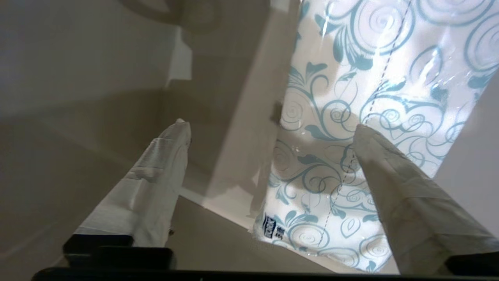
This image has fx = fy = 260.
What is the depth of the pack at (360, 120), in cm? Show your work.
True size ~ 9.9 cm
Edge pixels: (283, 104), (454, 141)
Size in the image = sqrt((454 - 283)**2 + (141 - 104)**2) = 175 px
Distance from the camera = focal length * true size / size in the image = 260 * 9.9 / 175 = 14.7 cm
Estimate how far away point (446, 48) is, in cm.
12.8
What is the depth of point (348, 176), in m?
0.158
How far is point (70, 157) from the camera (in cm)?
15.0
